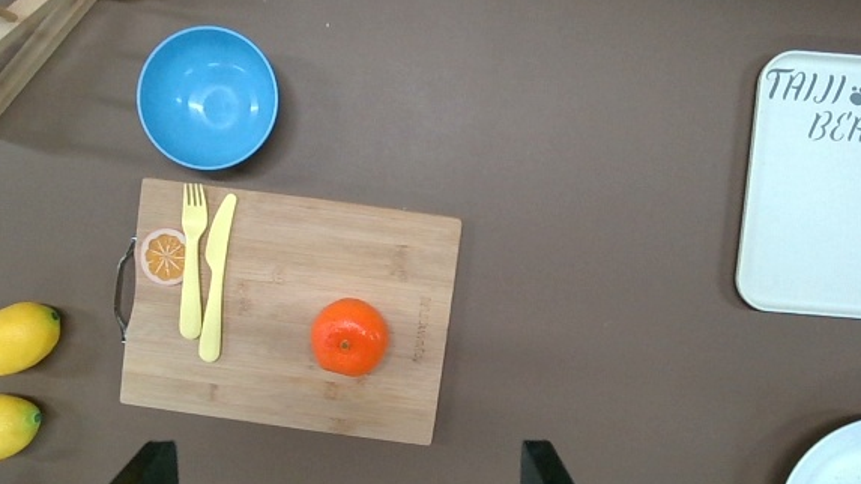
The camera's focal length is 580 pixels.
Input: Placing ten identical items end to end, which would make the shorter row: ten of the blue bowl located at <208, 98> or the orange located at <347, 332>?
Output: The orange.
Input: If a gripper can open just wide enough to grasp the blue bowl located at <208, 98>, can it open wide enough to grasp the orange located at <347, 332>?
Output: Yes.
